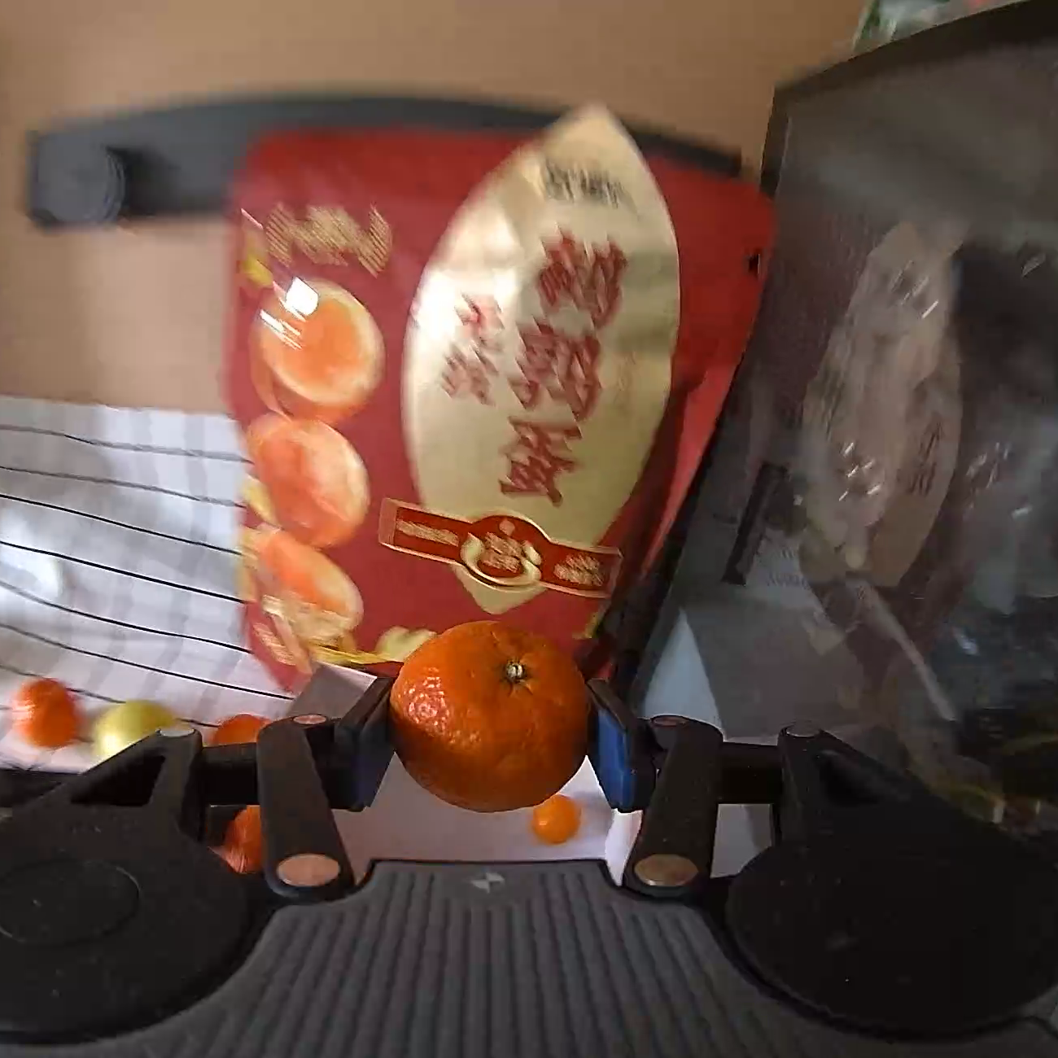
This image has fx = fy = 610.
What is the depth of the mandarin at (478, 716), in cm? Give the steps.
True size ~ 3.9 cm
Edge pixels: (390, 716), (588, 716)
Apparent size = 588 - 390 = 198 px
Depth = focal length * true size / apparent size = 610 * 3.9 / 198 = 12.0 cm
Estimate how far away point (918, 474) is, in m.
0.16
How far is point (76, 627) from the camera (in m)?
0.39
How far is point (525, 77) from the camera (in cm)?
27.1
